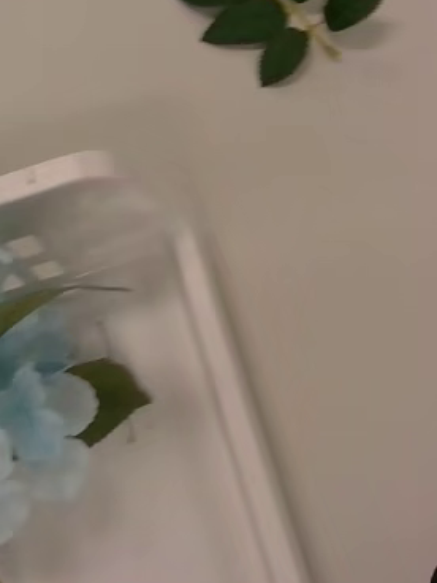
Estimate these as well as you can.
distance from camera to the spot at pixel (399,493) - 36.6 cm
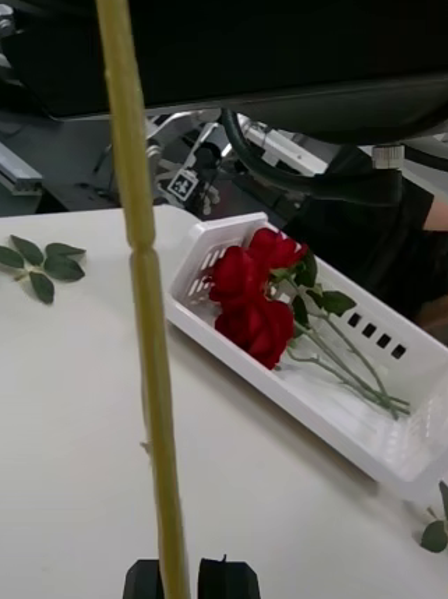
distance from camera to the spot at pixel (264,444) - 54.6 cm
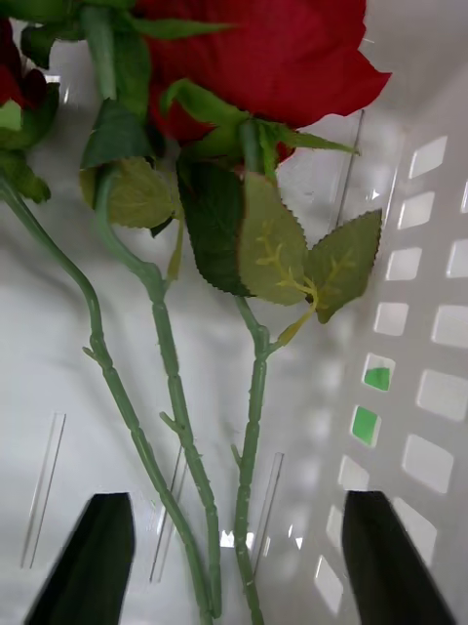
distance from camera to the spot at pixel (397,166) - 19.2 cm
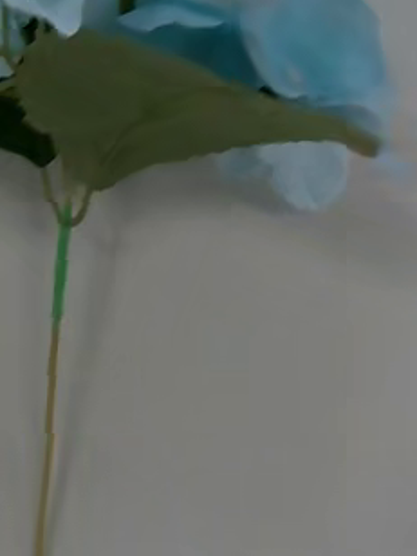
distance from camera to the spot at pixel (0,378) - 26.8 cm
